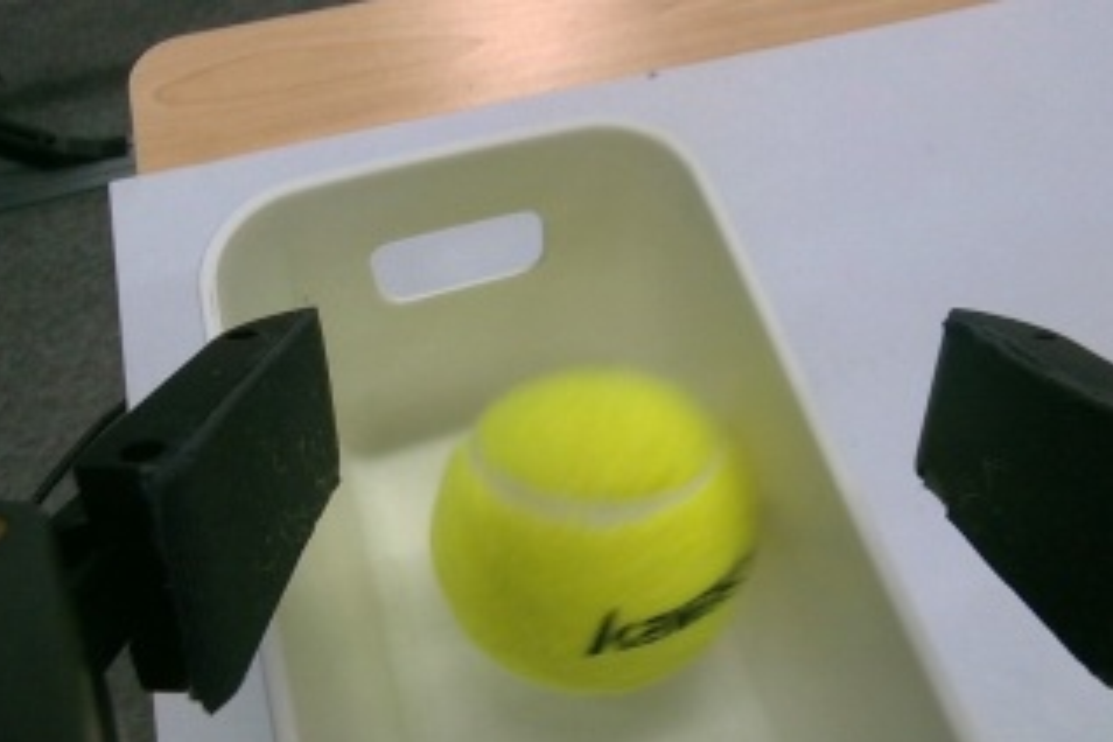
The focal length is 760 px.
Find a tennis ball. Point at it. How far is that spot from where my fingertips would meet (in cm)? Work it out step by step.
Where the fingertips would meet: pixel (614, 387), depth: about 10.8 cm
Tennis ball: pixel (593, 516), depth: about 15.0 cm
Ahead = object depth - fingertip depth = 15.0 - 10.8 = 4.2 cm
Right of the fingertips: about -0.2 cm
Down from the fingertips: about 2.4 cm
Total distance = sqrt(ahead^2 + right^2 + down^2) = sqrt(4.2^2 + (-0.2)^2 + 2.4^2) = 4.8 cm
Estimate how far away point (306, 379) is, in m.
0.096
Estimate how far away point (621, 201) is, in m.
0.169
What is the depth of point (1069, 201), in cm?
27.3
